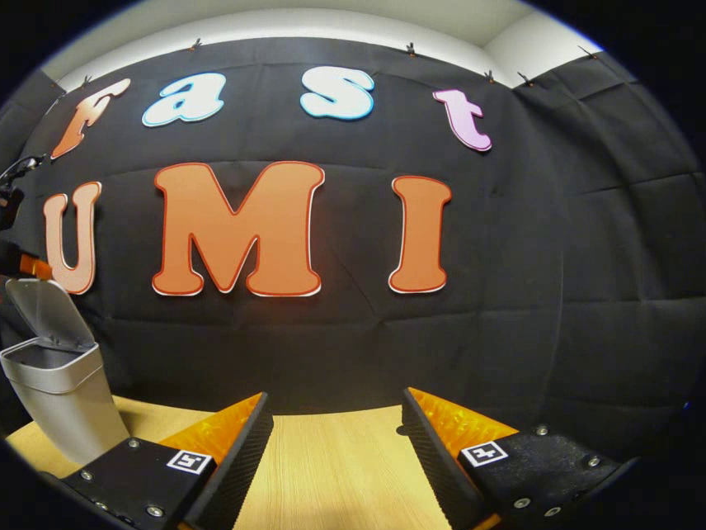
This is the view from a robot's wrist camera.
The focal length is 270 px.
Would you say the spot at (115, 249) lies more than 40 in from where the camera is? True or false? false
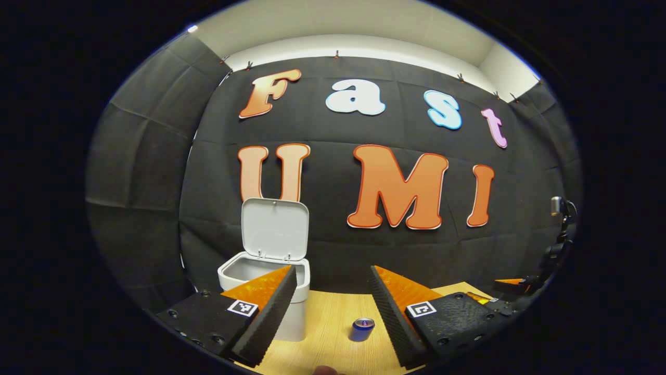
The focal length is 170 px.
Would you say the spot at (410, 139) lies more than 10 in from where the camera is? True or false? true
